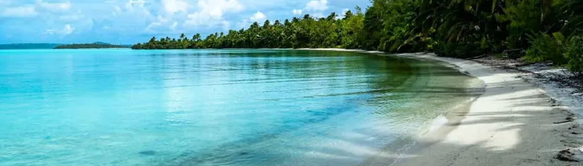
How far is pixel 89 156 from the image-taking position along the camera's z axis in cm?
764

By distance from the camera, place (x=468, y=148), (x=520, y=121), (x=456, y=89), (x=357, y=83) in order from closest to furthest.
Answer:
(x=468, y=148) → (x=520, y=121) → (x=456, y=89) → (x=357, y=83)

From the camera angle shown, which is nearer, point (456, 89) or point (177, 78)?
point (456, 89)

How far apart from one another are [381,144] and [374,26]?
57724 millimetres

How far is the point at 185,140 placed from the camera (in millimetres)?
8744

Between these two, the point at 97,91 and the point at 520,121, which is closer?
the point at 520,121

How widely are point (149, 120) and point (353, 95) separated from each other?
6.51m

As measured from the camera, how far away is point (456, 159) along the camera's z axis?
596 centimetres

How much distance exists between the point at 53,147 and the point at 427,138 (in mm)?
6301

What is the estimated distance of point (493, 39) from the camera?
112 ft

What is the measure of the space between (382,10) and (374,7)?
2.54 metres

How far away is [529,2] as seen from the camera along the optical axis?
25514 millimetres

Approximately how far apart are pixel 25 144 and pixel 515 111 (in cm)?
921

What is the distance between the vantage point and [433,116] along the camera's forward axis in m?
10.2

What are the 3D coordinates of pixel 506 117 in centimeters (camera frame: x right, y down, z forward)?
(386, 62, 896)

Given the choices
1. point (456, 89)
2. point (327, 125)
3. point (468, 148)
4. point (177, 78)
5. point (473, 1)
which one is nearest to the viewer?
point (468, 148)

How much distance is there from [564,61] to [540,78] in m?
3.04

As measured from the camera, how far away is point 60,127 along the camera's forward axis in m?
10.6

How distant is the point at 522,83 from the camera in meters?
14.9

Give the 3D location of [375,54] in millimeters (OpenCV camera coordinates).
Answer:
(9005, -3040, 53018)

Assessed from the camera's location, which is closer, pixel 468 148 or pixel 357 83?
pixel 468 148

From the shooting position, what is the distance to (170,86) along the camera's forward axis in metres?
20.4

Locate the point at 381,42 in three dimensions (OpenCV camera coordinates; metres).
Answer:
(10.70, -4.79, 58.56)
